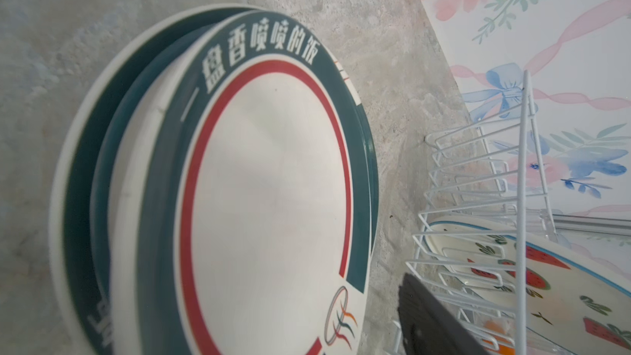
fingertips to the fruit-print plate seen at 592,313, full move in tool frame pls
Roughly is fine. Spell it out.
Twenty-six centimetres to the right / fifteen centimetres down / eight centimetres forward
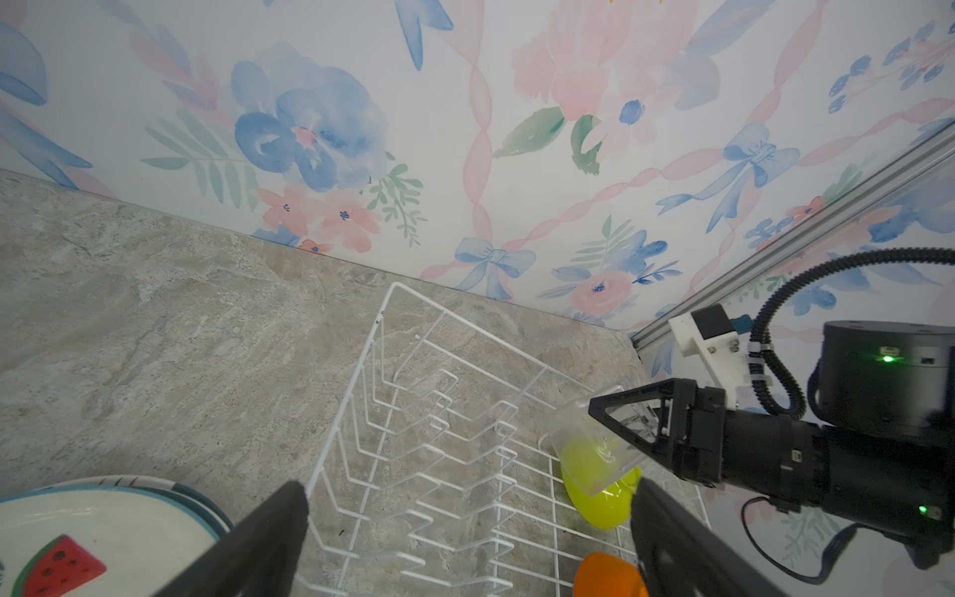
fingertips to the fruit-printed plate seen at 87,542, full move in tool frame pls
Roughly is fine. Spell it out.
Twenty-four centimetres to the left / thirteen centimetres down / seven centimetres forward
